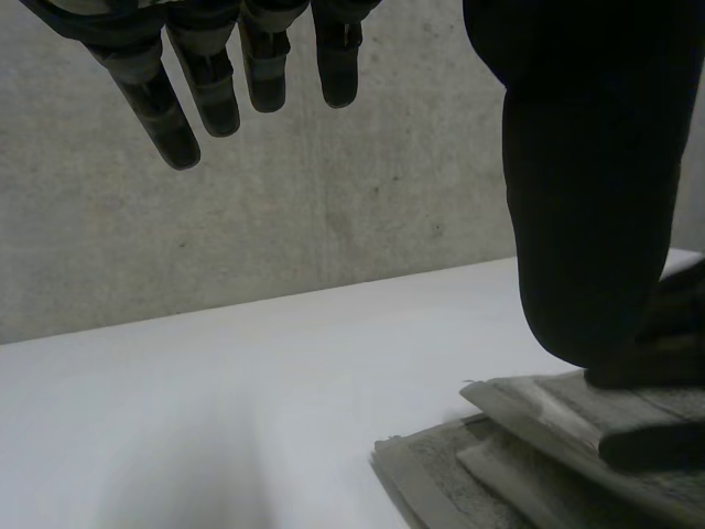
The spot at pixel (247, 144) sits 63.1 cm from the camera.
